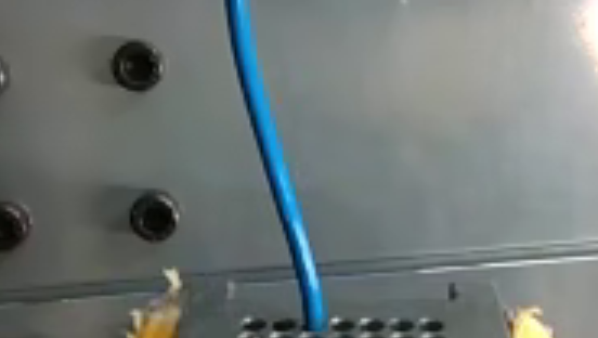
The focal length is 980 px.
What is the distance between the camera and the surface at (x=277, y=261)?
About 20.4 cm.
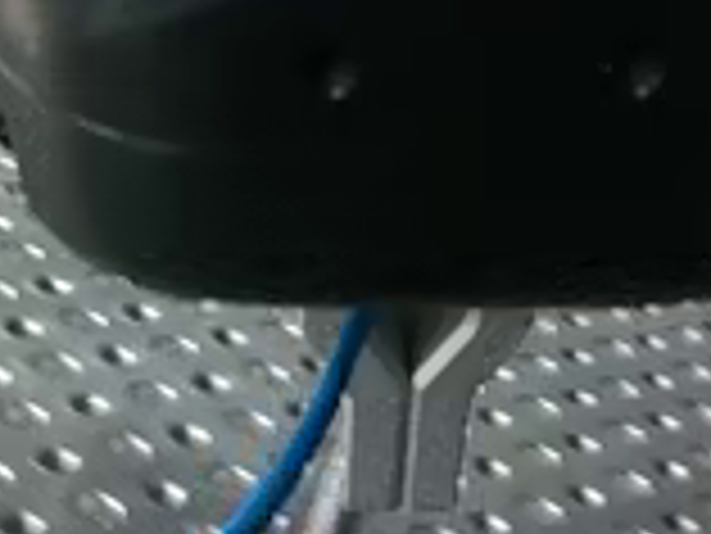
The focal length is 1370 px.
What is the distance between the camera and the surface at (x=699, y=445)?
About 31.0 cm.
